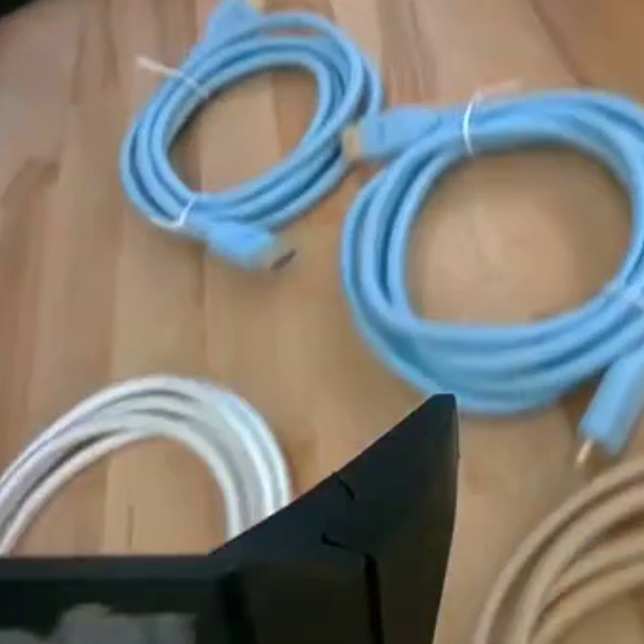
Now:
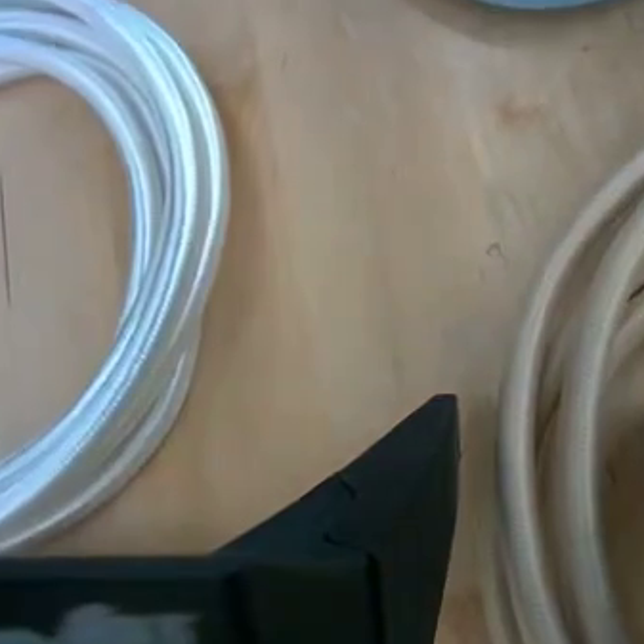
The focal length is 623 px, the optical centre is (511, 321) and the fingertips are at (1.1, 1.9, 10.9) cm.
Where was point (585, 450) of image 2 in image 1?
out of view
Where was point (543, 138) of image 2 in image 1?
[497, 495]
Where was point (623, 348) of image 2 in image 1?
out of view
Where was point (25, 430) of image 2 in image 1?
out of view
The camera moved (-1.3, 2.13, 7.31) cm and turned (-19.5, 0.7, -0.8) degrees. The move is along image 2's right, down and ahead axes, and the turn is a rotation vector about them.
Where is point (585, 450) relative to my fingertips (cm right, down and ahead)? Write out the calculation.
Match in image 1: out of view, so can't triangulate
Depth by eye ≈ 9.7 cm
Right of the camera = (x - centre x) · depth / focal length = (585 - 511) · 9.7 / 623 = 1.2 cm
Down from the camera = (y - centre y) · depth / focal length = (450 - 321) · 9.7 / 623 = 2.0 cm
Offset = (right, down, depth) - fingertips = (1.2, 2.0, 9.7) - (1.1, 1.9, 10.9) = (0.1, 0.1, -1.2) cm
Would the fingertips close on that exact spot? yes
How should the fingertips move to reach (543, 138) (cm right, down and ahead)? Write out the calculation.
Match in image 1: (497, 495)
Lens distortion: small
Without the rotation = (497, 495) rotated by (19.5, -0.7, 0.8) degrees = (489, 278)
Disparity in y = 278 - 138 = 140 px
Pixels from centre = 278 - 321 = -43 px
Depth = (focal length · move down - pixels from centre · move ahead) / disparity = (623 · 2.13 - (-43) · 7.31) / 140 = (1326.99 - (-314.33)) / 140 = 1641.32 / 140 = 11.7 cm
Right of the camera = (x - centre x) · depth / focal length = (543 - 511) · 11.7 / 623 = 0.6 cm
Down from the camera = (y - centre y) · depth / focal length = (138 - 321) · 11.7 / 623 = -3.4 cm
Offset = (right, down, depth) - fingertips = (0.6, -3.4, 11.7) - (1.1, 1.9, 10.9) = (-0.5, -5.3, 0.8) cm
Would the fingertips close on that exact spot? no
